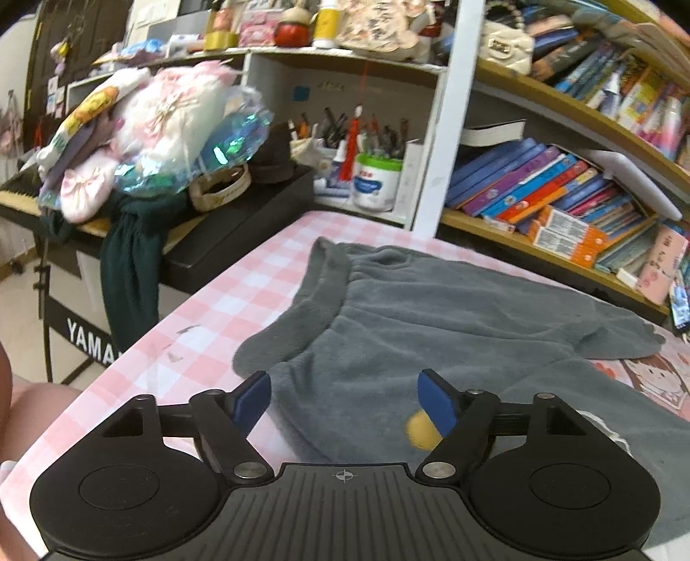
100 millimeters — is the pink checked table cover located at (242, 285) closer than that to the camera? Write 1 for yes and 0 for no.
0
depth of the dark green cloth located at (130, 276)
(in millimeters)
Roughly 299 millimeters.
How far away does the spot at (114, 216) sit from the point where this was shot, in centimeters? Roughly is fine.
Roughly 31 centimeters.
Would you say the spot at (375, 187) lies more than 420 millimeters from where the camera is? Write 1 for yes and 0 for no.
1
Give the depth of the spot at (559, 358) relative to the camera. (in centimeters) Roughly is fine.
Roughly 25 centimeters.
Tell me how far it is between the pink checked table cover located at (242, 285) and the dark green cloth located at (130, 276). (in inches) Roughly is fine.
Roughly 5 inches.
